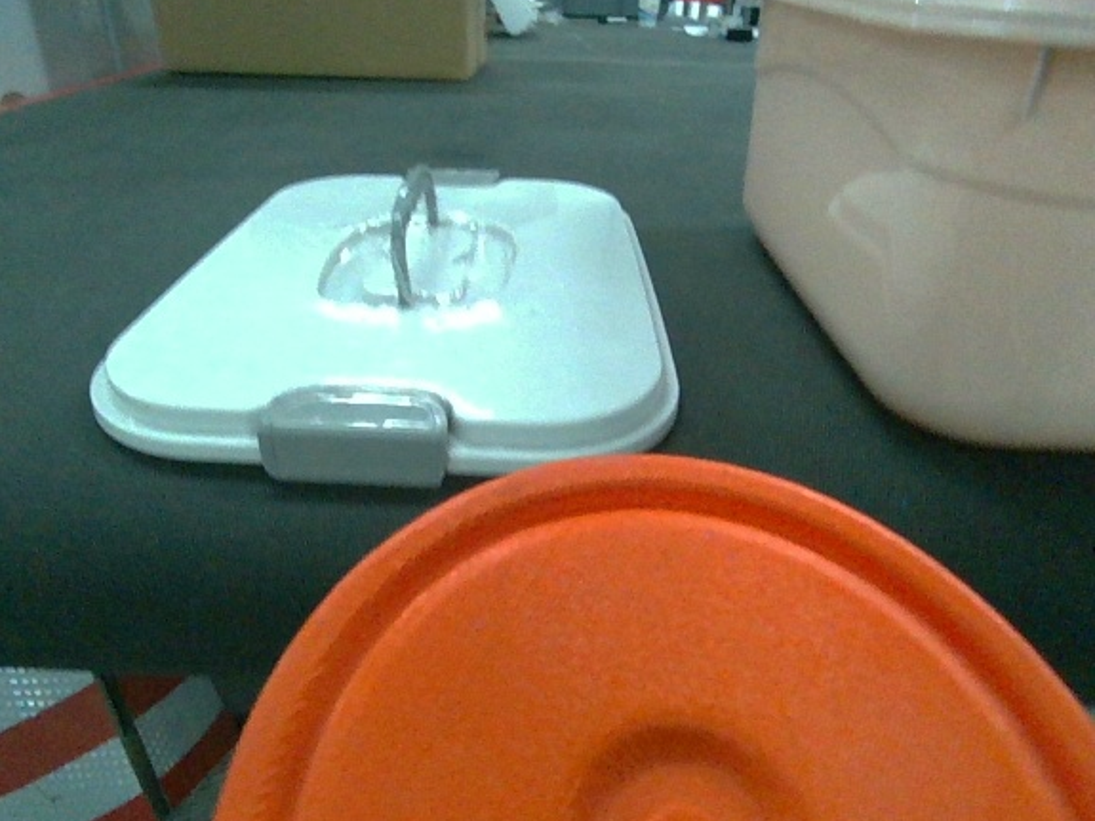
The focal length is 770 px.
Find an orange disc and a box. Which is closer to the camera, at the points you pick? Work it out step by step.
Orange disc: at (644, 661), depth ≈ 7.6 cm
Box: at (918, 185), depth ≈ 25.2 cm
Depths: 7.6 < 25.2
Answer: orange disc
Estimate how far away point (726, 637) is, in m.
0.08
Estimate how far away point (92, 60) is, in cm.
111.0
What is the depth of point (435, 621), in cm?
7.8
